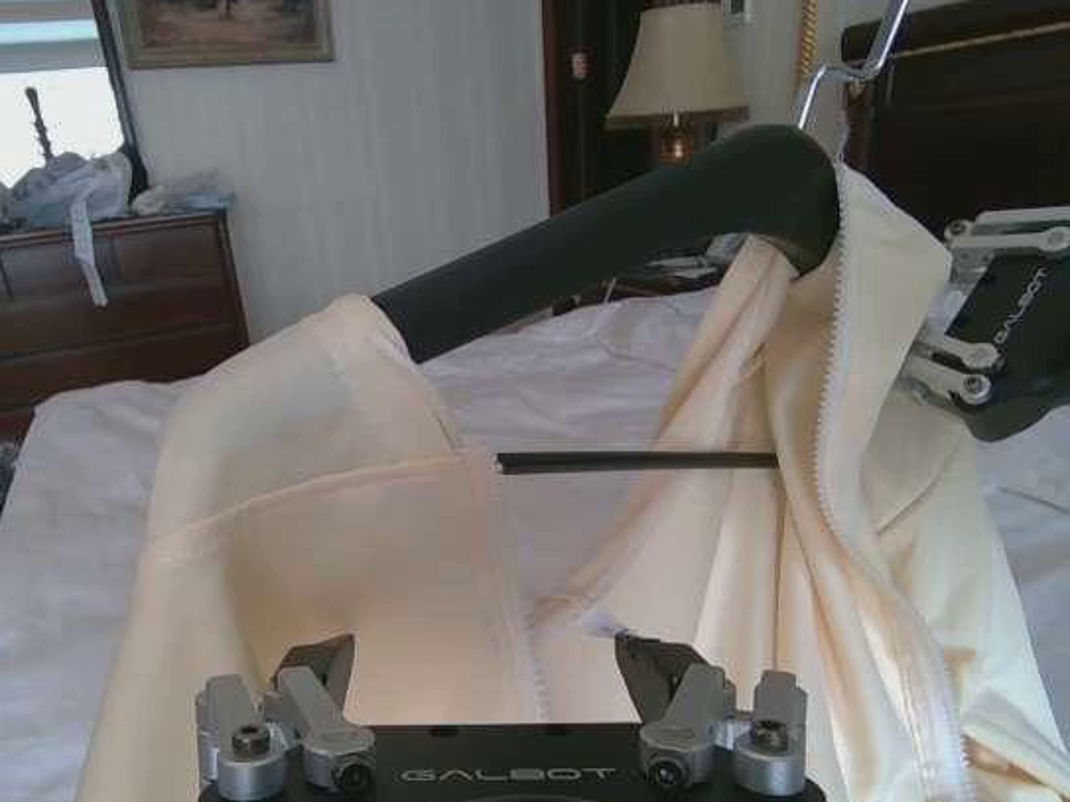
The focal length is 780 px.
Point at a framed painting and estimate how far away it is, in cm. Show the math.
Pixel: (170, 30)
Edge pixels: (125, 32), (330, 32)
Size in the image = 330 - 125 = 205 px
True size ≈ 79.7 cm
Distance from the camera = focal length · true size / size in the image = 780 · 79.7 / 205 = 303.2 cm
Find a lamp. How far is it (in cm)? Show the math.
Pixel: (682, 85)
Edge pixels: (631, 62), (743, 100)
Size in the image = √((743 - 631)² + (100 - 62)²) = 118 px
True size ≈ 36.0 cm
Distance from the camera = focal length · true size / size in the image = 780 · 36.0 / 118 = 238.0 cm
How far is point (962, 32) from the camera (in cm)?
176.7
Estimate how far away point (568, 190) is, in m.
3.676
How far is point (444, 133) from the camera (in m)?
3.506
